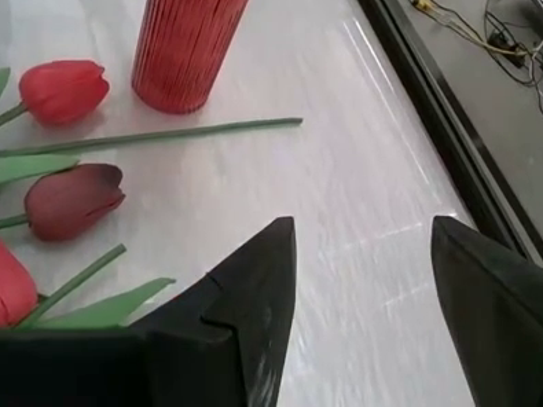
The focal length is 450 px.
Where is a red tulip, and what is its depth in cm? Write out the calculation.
Position in the image: (62, 91)
Edge pixels: (62, 61), (67, 126)
Size in the image = √((67 - 62)² + (126 - 61)²) = 65 px
Physical size ≈ 3.7 cm
Depth = focal length · physical size / size in the image = 450 · 3.7 / 65 = 25.6 cm
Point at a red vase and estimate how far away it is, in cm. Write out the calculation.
Position in the image: (193, 14)
Edge pixels: (147, 0), (240, 18)
Size in the image = √((240 - 147)² + (18 - 0)²) = 95 px
Physical size ≈ 5.0 cm
Depth = focal length · physical size / size in the image = 450 · 5.0 / 95 = 23.7 cm
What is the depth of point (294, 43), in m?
0.39
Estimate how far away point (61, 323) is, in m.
0.20
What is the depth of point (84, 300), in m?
0.22
